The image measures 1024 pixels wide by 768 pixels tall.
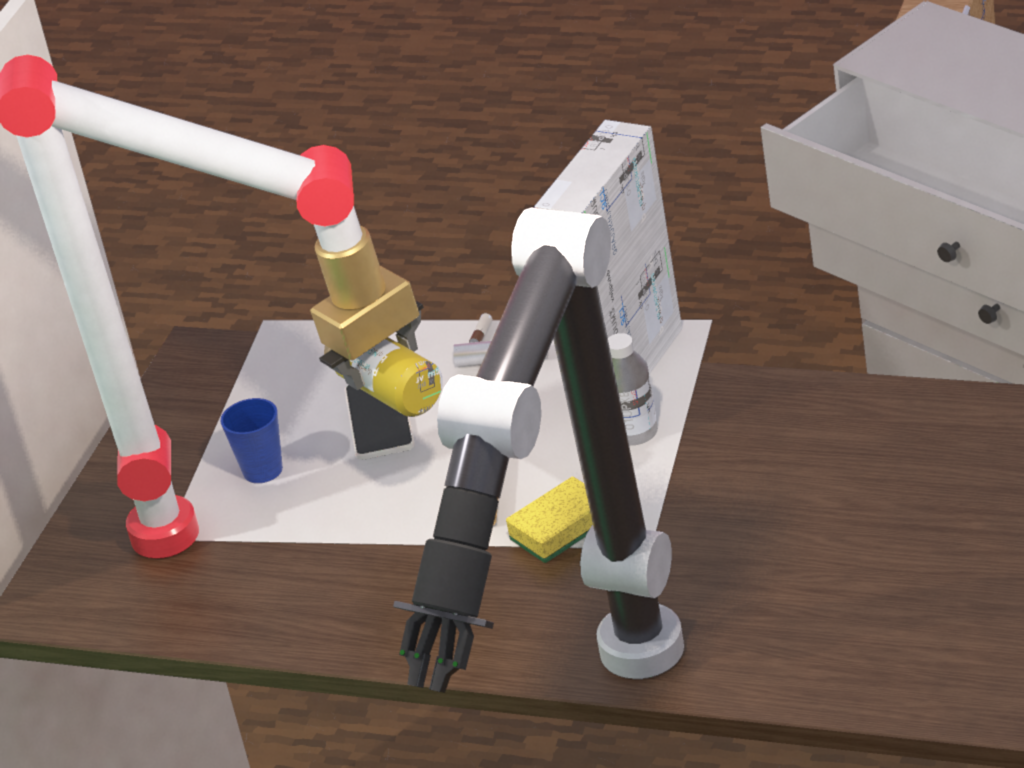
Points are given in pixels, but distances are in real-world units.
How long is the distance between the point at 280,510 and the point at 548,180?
221.9cm

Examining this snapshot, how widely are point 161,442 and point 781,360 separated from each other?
1873 mm

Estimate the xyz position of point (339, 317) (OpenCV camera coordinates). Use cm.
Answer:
(-18.5, -7.1, 343.5)

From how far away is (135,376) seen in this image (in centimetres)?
348.9

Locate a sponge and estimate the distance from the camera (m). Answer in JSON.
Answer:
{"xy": [552, 521], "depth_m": 3.501}

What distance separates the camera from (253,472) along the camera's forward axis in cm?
367.6

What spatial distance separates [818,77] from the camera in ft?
19.395

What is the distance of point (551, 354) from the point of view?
12.469 feet

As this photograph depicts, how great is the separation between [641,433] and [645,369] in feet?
0.261

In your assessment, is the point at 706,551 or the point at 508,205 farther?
the point at 508,205

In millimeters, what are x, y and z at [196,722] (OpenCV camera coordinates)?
(-424, 455, 4294)

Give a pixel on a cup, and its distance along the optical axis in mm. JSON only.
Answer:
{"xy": [254, 438], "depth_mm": 3638}

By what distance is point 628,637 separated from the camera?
331.0cm

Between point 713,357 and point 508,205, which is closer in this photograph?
point 713,357

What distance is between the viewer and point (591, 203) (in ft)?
11.571

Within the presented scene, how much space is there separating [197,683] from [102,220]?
1.791 metres

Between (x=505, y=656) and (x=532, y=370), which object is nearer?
(x=532, y=370)

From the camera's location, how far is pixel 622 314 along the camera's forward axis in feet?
11.961

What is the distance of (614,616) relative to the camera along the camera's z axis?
330.6 cm
